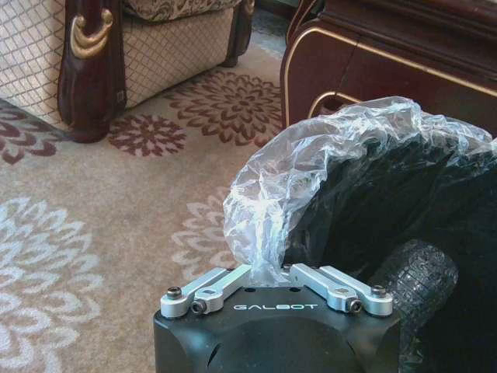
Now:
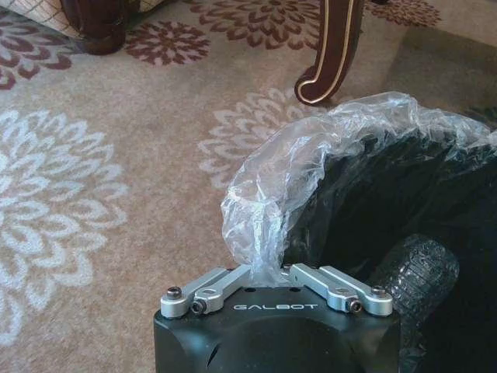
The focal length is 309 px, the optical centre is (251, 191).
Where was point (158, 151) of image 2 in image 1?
[134, 242]
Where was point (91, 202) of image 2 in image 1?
[65, 294]
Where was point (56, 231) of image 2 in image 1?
[26, 326]
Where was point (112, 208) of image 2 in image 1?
[86, 301]
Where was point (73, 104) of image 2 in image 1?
[54, 191]
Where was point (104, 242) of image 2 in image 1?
[75, 337]
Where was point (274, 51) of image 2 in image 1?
[242, 148]
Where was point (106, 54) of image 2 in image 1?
[89, 143]
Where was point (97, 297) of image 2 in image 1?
out of view
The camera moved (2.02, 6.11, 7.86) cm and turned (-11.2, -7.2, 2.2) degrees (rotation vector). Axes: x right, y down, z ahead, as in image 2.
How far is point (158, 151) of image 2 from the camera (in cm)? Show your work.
In image 1: (134, 242)
Lens distortion: small
Corrected for the turn = (134, 242) rotated by (11.2, 7.2, -2.2) degrees = (179, 184)
Shift in y = 184 - 151 = 33 px
Pixels from centre = 184 - 191 = -7 px
Depth = (focal length * move down - pixels from centre * move ahead) / shift = (309 * 6.11 - (-7) * 7.86) / 33 = (1887.99 - (-55.02)) / 33 = 1943.01 / 33 = 58.9 cm
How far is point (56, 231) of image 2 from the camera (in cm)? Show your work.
In image 1: (26, 326)
Lens distortion: small
Corrected for the turn = (26, 326) rotated by (11.2, 7.2, -2.2) degrees = (95, 258)
Shift in x = 95 - 56 = 39 px
Pixels from centre = 95 - 251 = -156 px
Depth = (focal length * move right - pixels from centre * move ahead) / shift = (309 * 2.02 - (-156) * 7.86) / 39 = (624.18 - (-1226.16)) / 39 = 1850.34 / 39 = 47.4 cm
